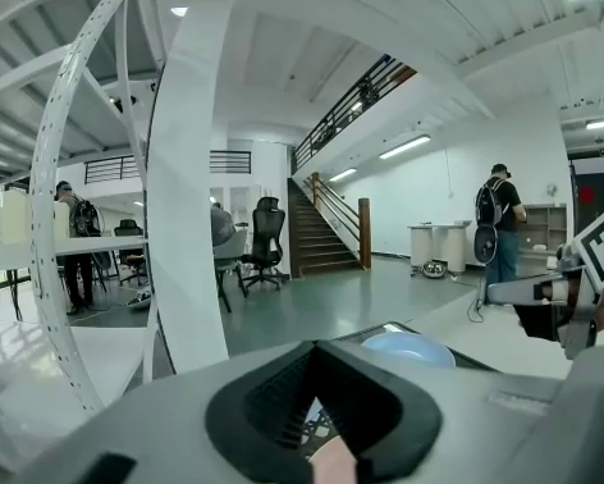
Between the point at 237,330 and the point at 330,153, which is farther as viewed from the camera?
the point at 330,153

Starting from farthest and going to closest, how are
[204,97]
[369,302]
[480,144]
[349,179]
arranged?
1. [349,179]
2. [480,144]
3. [369,302]
4. [204,97]

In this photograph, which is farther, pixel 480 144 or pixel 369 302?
pixel 480 144

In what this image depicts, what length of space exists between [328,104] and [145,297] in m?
8.078

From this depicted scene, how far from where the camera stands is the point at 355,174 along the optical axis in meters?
5.302

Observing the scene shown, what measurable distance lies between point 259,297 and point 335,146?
3.478 metres

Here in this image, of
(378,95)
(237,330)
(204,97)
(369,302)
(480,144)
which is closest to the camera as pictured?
(204,97)

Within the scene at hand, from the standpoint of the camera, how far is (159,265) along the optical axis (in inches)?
24.34

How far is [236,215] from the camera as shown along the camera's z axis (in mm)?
6129

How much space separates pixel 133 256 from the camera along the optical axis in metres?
2.671

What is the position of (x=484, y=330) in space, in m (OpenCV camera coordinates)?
(1.732, 0.850, 1.292)

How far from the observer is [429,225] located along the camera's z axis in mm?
2866

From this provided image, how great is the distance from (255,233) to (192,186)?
1569 millimetres

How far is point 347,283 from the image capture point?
8.268 ft

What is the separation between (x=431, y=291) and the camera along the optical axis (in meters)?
1.947

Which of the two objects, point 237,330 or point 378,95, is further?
point 378,95

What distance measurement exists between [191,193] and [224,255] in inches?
44.69

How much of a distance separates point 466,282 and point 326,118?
15.636ft

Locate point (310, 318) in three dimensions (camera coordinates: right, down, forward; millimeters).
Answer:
(69, 658, 1588)

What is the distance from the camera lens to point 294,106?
20.418 ft

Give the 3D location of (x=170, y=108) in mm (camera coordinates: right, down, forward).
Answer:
(-521, -528, 594)

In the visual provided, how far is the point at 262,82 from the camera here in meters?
5.181

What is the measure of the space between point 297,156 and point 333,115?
253.3cm
